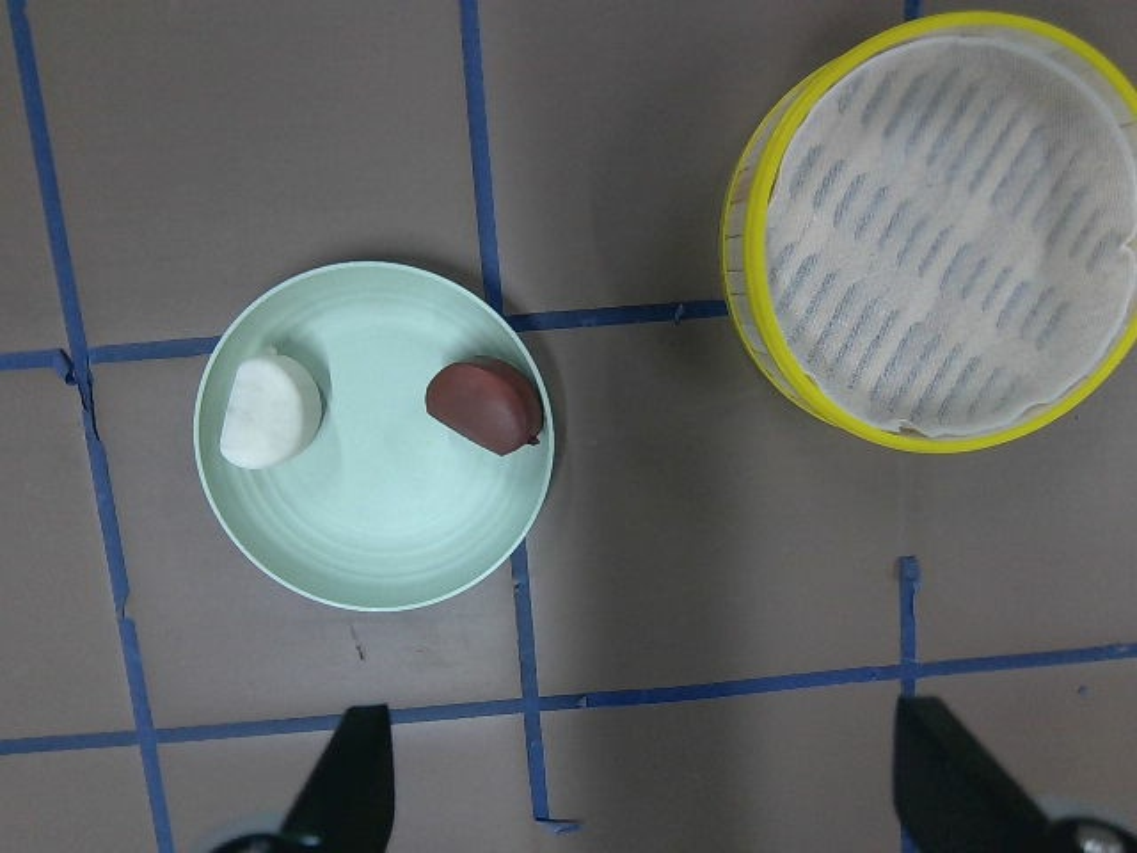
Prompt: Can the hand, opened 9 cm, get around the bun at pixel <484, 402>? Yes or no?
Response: Yes

